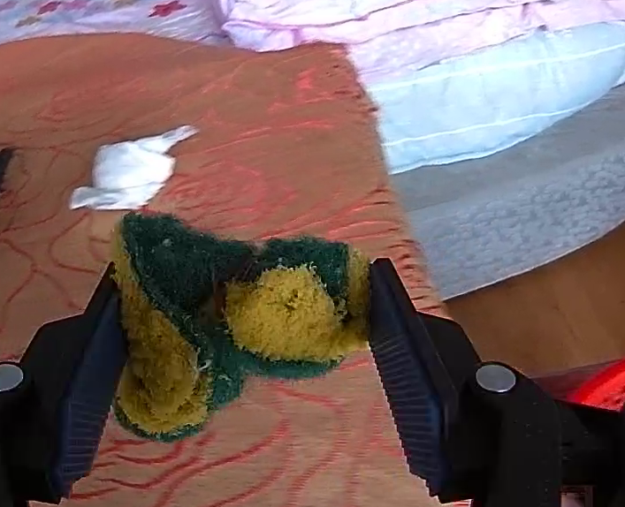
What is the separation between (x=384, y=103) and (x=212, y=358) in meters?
0.667

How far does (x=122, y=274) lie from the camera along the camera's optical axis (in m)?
0.104

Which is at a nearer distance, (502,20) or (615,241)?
(502,20)

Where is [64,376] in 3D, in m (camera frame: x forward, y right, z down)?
(0.079, -0.038, 0.021)

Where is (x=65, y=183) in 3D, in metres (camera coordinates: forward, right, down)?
(0.300, -0.147, -0.038)

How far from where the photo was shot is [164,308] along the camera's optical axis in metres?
0.101

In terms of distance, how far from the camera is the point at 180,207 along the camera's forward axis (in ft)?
0.944

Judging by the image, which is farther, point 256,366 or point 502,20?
point 502,20

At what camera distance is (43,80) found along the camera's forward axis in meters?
0.395

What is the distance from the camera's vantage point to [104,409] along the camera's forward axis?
0.091 meters

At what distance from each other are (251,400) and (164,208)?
123 mm

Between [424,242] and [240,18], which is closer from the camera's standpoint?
[240,18]

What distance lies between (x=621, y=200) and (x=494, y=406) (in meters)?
0.985

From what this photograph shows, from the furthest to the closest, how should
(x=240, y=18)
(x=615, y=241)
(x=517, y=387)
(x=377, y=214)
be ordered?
1. (x=615, y=241)
2. (x=240, y=18)
3. (x=377, y=214)
4. (x=517, y=387)

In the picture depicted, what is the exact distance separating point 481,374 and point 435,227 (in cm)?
71.0

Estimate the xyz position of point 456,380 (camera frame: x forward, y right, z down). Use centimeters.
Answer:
(8.5, 2.3, 2.1)

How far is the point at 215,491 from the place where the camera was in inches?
7.46

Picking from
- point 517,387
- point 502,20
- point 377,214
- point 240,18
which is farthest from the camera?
point 502,20

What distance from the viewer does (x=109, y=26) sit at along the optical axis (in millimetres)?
747

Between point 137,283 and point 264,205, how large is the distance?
18.8 cm

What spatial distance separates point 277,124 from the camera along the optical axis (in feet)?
1.097

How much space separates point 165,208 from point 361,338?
199 millimetres

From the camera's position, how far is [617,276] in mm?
948
